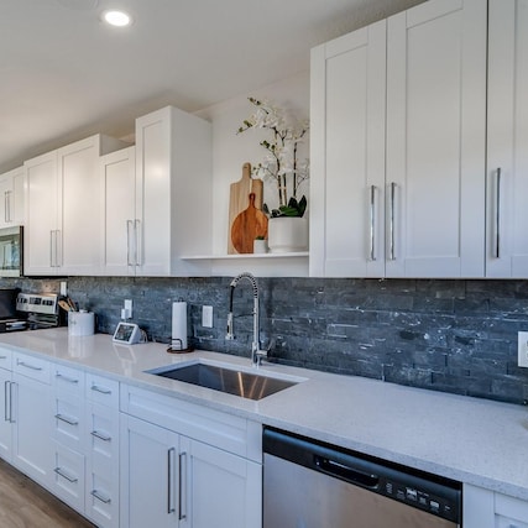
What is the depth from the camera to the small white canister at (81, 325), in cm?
306.8
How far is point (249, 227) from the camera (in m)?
2.270
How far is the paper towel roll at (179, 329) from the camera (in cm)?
245.7
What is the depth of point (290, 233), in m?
1.942
